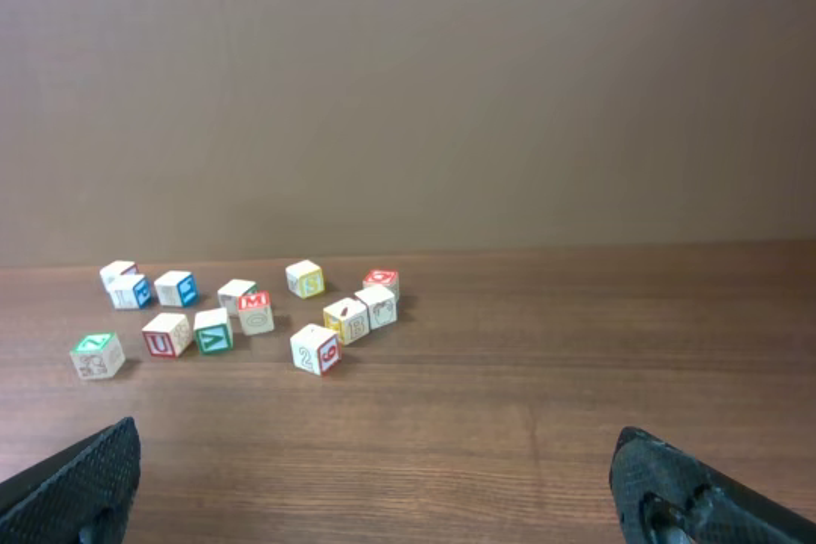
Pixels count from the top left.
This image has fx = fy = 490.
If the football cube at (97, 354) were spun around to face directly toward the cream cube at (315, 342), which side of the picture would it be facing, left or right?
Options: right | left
right
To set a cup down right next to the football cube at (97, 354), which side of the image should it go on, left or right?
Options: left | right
left
